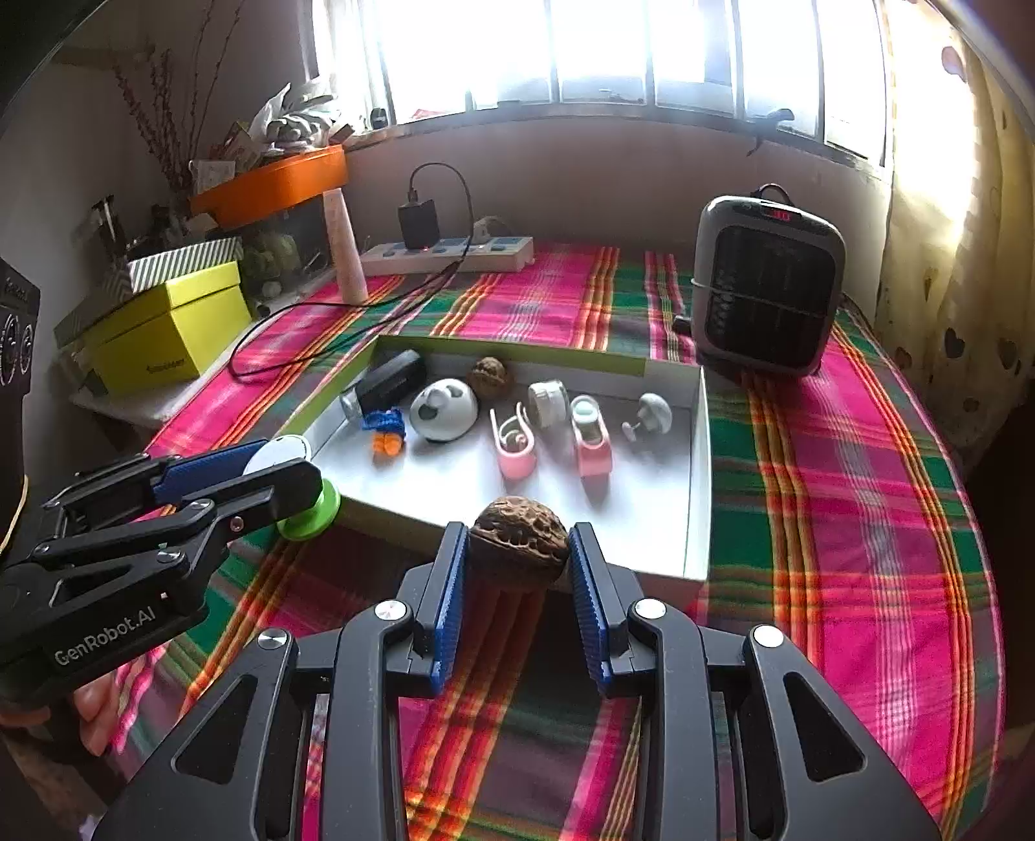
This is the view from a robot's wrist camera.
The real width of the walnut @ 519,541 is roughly 2.8 cm.
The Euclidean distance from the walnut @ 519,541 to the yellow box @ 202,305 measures 50.8 cm.
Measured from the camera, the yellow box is 36.6 cm away.
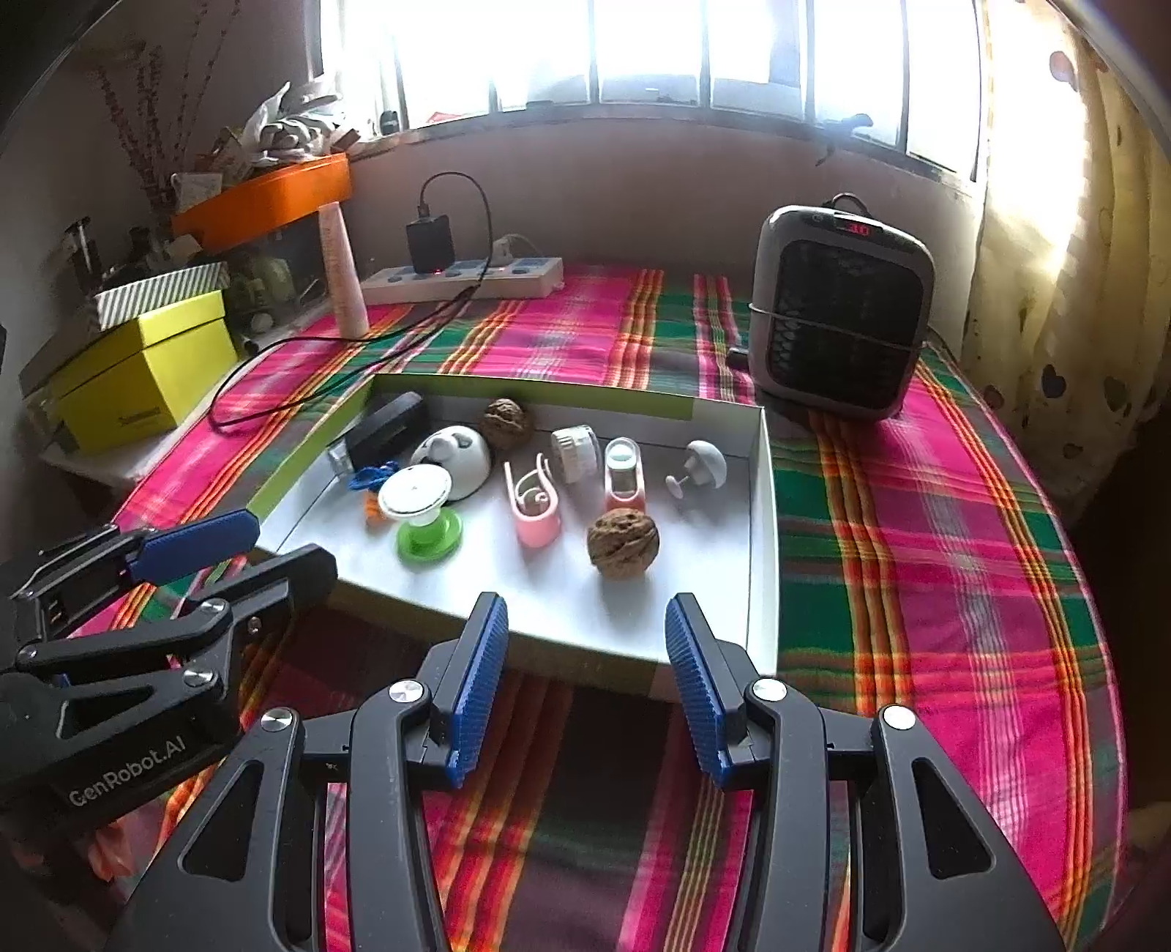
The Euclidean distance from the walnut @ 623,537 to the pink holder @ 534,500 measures 5.3 cm.
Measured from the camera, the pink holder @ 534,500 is 21.0 cm away.
